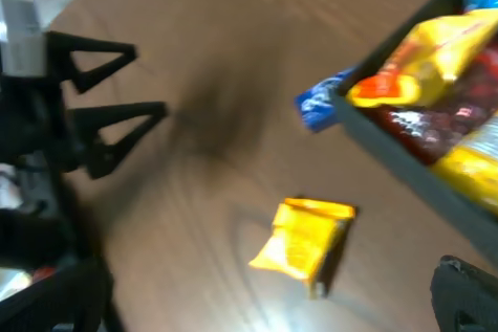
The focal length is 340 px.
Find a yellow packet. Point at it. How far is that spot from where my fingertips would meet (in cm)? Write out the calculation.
Where the fingertips would meet: at (264, 283), depth ≈ 9.5 cm
Yellow packet: at (306, 241), depth ≈ 27.3 cm
Ahead = object depth - fingertip depth = 27.3 - 9.5 = 17.8 cm
Right of the fingertips ≈ 3.3 cm
Down from the fingertips ≈ 3.2 cm
Total distance = sqrt(ahead^2 + right^2 + down^2) = sqrt(17.8^2 + 3.3^2 + 3.2^2) = 18.4 cm
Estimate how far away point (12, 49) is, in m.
0.234
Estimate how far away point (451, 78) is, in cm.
24.9
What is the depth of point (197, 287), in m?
0.328
